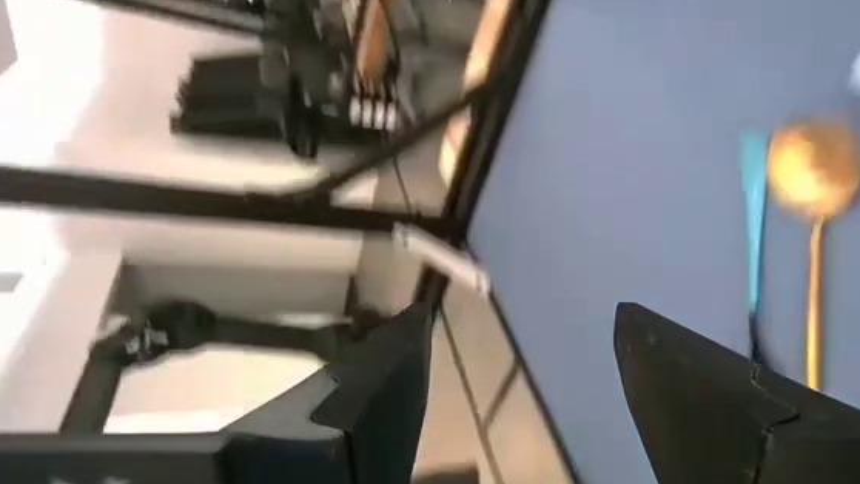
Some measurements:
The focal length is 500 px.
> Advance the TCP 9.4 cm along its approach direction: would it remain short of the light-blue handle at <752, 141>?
Yes.
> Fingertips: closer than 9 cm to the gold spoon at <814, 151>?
No.
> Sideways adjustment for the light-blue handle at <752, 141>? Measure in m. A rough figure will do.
Right by 0.16 m.
